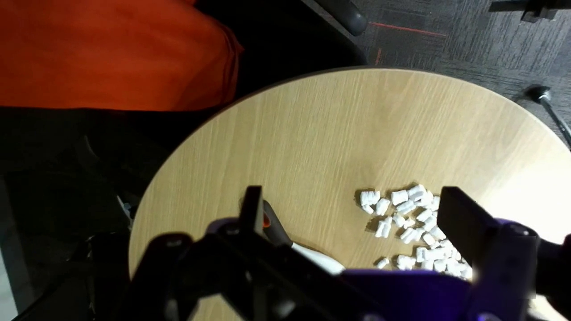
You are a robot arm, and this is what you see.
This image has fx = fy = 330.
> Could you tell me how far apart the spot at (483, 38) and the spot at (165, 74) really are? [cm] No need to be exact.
122 cm.
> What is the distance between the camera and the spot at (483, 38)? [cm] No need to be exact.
123 cm.
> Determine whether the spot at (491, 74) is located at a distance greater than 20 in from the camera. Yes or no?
Yes.
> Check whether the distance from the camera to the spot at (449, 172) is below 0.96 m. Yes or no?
Yes.
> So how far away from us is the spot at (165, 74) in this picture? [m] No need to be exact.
0.49 m.
